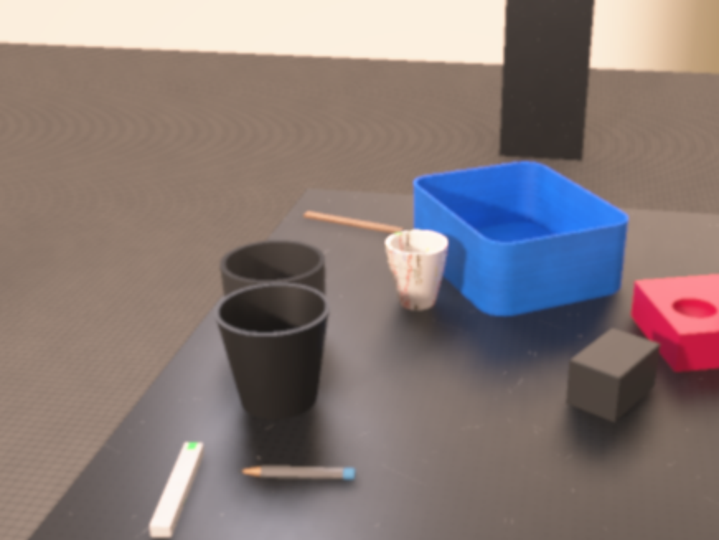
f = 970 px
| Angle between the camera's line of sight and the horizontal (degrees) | 25 deg |
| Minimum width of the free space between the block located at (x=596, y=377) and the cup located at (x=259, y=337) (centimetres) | 20.0 cm |
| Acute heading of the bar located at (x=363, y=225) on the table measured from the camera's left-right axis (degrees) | 28 deg |
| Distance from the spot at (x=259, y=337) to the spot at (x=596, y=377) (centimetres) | 27.0 cm |
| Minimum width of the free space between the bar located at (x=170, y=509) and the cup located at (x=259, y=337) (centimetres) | 5.7 cm |
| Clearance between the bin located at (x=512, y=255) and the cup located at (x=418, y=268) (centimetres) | 2.1 cm |
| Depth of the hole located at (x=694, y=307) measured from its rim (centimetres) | 0.9 cm |
